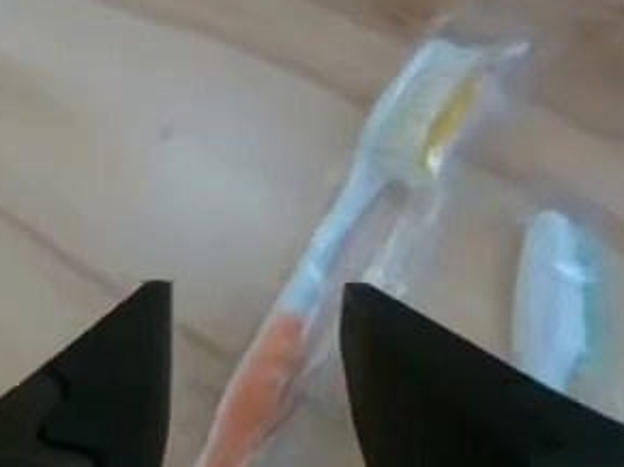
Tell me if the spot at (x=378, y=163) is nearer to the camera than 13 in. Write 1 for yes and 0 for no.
1

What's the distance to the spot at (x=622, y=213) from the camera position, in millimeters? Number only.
156

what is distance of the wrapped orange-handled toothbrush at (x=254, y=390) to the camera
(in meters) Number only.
0.147

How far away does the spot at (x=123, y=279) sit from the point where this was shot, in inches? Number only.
5.8

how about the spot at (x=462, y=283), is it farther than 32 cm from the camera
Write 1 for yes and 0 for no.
0

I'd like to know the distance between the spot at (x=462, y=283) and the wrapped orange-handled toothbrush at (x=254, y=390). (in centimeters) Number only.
4.8

